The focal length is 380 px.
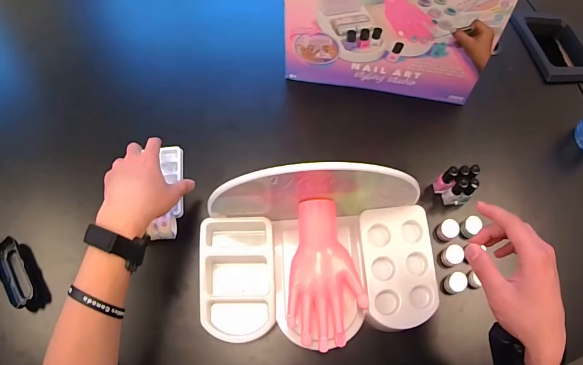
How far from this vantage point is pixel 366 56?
533 millimetres

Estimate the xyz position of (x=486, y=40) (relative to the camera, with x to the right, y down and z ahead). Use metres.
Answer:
(0.277, -0.187, 0.455)

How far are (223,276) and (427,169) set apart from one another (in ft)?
1.11

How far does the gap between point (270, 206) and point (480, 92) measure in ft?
1.44

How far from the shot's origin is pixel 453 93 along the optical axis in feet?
1.87

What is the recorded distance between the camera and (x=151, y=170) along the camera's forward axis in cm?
40.5

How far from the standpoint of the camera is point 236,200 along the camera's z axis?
1.576ft

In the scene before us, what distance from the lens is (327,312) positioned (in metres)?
0.41

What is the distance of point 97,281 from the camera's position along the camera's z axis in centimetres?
33.3

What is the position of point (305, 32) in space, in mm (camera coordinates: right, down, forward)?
(21, -212, 513)

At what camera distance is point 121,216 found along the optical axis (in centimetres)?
35.7

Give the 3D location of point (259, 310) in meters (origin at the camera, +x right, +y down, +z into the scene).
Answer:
(-0.037, 0.156, 0.442)

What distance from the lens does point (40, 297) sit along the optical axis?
17.70 inches

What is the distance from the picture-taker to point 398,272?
44.5cm
